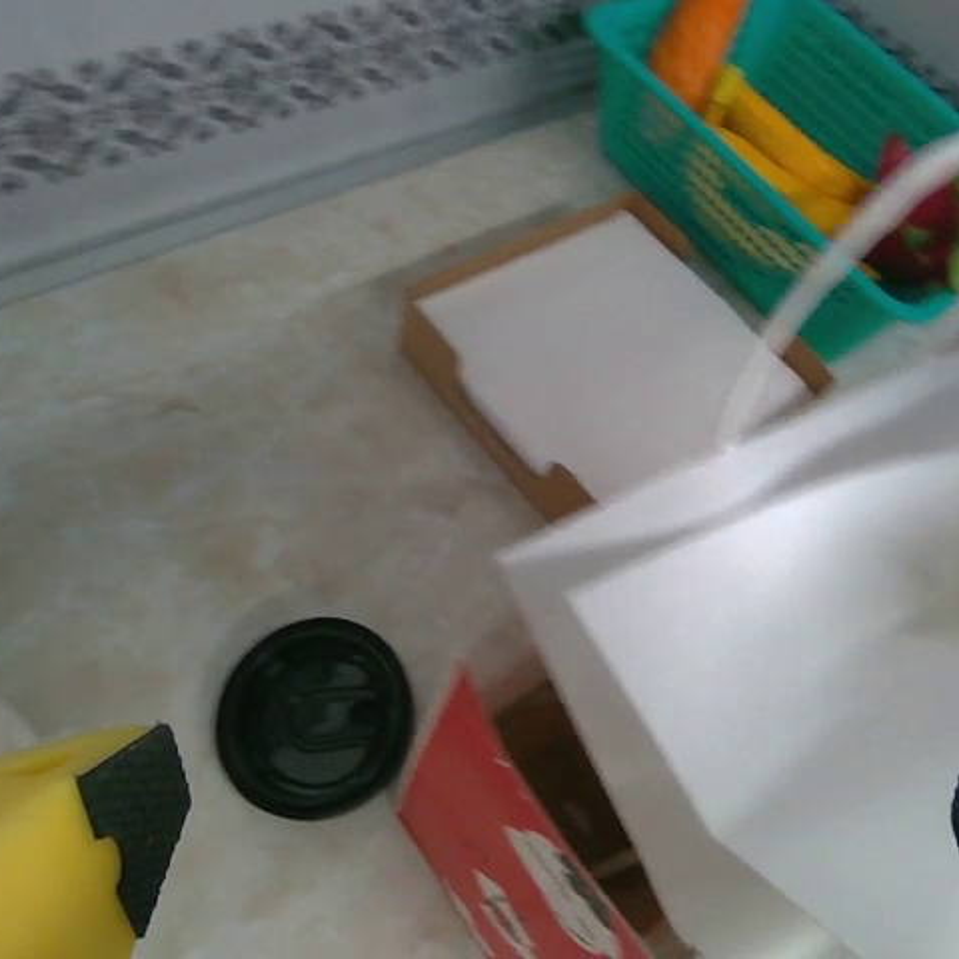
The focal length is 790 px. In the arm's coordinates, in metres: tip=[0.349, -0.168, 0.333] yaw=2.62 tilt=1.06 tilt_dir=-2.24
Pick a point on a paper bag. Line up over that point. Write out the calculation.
Paper bag: pixel (780, 634)
Where the gripper would land: (384, 941)
Error right in the image ~ 0.062 m
Error up in the image ~ 0.046 m
Image right, in the arm's axes = (cos(yaw), sin(yaw)) = (cos(2.62), sin(2.62)) = (-0.867, 0.498)
Image up, in the arm's axes = (-sin(yaw), cos(yaw)) = (-0.498, -0.867)
Move = error right * image right + error up * image up = 0.062 * (-0.867, 0.498) + 0.046 * (-0.498, -0.867) = (-0.077, -0.009) m
Target = tip + move = (0.349, -0.168) + (-0.077, -0.009) = (0.272, -0.177) m
Length of the move = sqrt((-0.077)**2 + (-0.009)**2) = 0.078 m
Lined up to begin with (within 0.02 m)? 0.078 >= 0.02, so no
